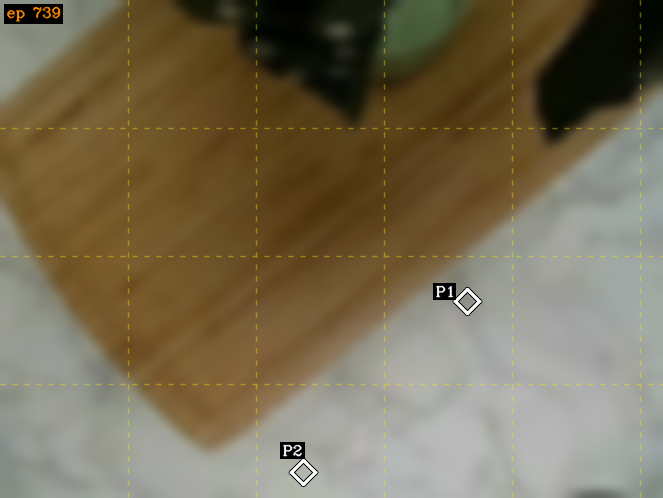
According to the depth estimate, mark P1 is 0.438 m from the camera.
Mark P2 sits 0.431 m from the camera.
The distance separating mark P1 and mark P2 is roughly 0.159 m.
